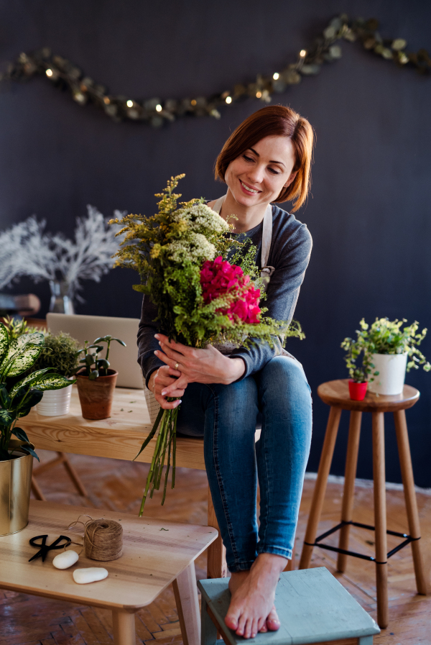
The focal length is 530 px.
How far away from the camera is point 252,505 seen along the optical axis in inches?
48.8

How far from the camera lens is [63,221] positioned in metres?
3.29

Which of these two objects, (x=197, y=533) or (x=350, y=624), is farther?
(x=197, y=533)

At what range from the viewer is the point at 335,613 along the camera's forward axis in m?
1.11

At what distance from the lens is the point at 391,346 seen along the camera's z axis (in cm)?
195

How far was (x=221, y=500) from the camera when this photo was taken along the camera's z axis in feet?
4.04

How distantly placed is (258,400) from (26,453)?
2.03ft

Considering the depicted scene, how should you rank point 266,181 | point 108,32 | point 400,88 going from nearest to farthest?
point 266,181 → point 400,88 → point 108,32

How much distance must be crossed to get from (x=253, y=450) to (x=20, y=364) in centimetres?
64

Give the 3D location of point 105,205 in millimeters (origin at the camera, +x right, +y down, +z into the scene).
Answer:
(-662, -707, 3209)

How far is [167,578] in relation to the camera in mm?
1188

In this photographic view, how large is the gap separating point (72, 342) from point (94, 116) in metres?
2.02

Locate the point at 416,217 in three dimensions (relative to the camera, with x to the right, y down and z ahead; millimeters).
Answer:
(1004, -524, 2656)

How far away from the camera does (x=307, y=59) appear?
2.71m

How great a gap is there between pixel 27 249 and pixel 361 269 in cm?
202

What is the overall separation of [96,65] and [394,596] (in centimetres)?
308

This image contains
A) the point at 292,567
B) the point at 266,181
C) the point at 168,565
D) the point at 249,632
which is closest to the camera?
the point at 249,632

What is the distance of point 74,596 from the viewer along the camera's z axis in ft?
3.65

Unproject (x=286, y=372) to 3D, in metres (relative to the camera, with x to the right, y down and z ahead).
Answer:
(0.18, 0.12, 1.32)

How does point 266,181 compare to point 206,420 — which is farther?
point 266,181

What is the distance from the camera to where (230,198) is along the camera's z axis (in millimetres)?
1683

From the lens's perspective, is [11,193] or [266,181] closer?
[266,181]

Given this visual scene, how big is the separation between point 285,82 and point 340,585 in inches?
94.8
